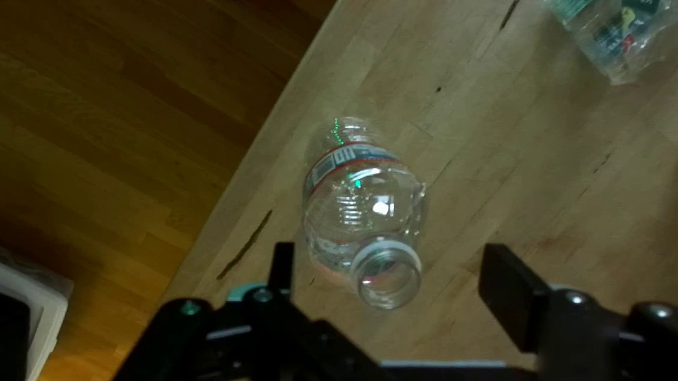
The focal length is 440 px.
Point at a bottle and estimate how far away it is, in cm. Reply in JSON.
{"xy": [362, 190], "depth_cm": 19.8}
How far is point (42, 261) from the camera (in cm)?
143.7
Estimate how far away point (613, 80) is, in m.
0.288
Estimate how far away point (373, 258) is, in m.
0.171
